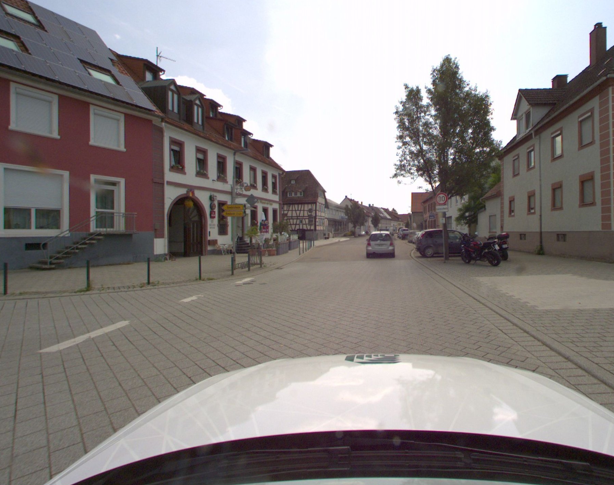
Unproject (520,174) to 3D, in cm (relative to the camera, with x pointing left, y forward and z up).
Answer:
(-1396, 1940, 436)

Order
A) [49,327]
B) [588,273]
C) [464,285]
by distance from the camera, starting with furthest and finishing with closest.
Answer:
[588,273] > [464,285] > [49,327]

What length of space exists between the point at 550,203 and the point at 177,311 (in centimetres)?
1787

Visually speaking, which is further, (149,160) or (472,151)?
(149,160)

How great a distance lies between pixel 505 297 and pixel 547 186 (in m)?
13.3

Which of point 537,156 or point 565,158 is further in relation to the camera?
point 537,156

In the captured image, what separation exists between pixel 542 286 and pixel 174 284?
10.5 meters

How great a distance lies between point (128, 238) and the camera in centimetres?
1766

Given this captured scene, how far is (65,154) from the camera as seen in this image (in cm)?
1662

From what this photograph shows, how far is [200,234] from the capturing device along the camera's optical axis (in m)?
23.9

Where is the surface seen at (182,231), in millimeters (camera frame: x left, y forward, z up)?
(8299, 25106, 817)

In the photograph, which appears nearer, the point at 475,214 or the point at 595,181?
the point at 595,181

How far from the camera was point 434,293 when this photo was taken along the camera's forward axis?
780 cm

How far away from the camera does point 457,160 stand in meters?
13.9

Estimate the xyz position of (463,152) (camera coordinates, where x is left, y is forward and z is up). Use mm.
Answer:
(-6788, 13275, 3848)

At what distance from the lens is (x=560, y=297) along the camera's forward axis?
6.31 meters

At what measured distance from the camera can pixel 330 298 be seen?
7.95 m

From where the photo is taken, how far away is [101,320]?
6689 millimetres

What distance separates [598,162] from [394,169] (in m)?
8.73

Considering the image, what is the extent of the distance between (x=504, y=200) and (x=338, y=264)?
14.9 meters

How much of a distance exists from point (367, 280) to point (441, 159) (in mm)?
7235

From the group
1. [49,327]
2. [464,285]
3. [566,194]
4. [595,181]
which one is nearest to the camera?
[49,327]

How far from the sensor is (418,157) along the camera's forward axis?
50.9ft
